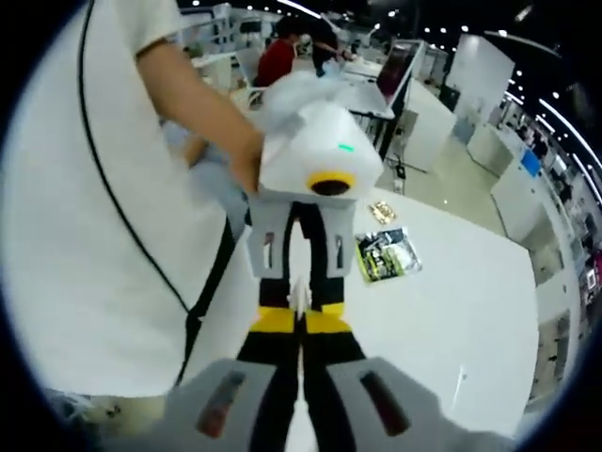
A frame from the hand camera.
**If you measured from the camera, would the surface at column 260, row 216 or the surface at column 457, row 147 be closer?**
the surface at column 260, row 216

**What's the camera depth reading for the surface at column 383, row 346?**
11.7 inches

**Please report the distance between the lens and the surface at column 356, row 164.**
4.0 inches

